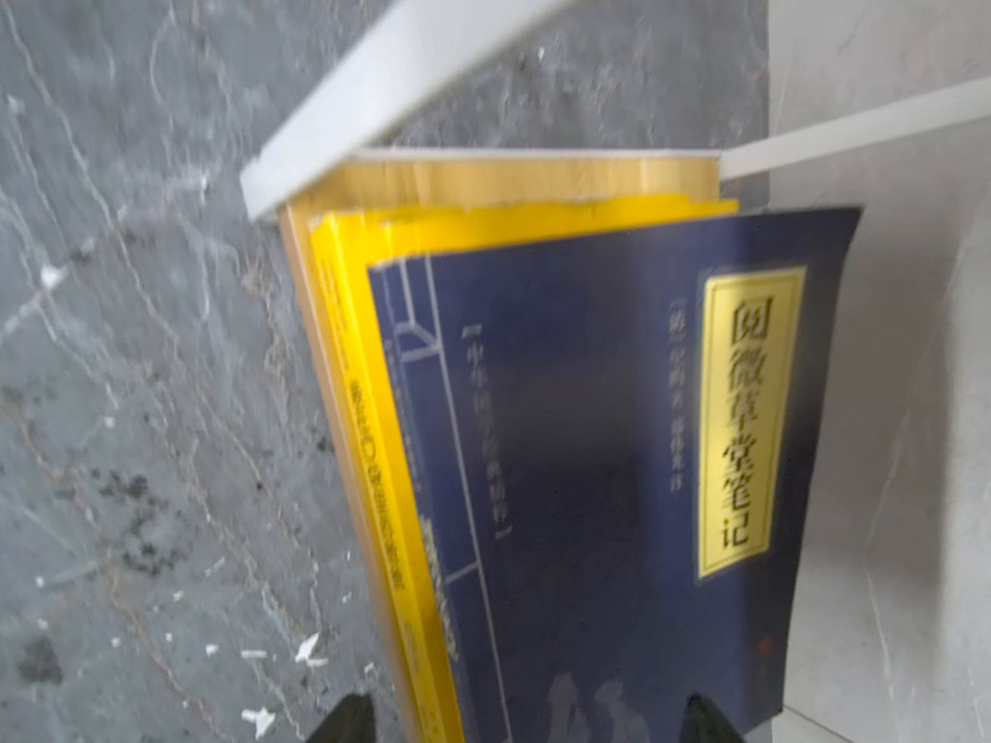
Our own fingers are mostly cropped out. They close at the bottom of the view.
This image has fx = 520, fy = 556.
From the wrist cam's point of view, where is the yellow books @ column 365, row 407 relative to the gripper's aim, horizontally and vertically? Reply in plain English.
Jog 4.1 cm left and 2.9 cm up.

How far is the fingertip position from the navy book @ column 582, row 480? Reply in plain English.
The fingertips are 5.4 cm from the navy book @ column 582, row 480.

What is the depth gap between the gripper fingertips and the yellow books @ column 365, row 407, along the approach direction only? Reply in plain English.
Something like 6.3 cm.

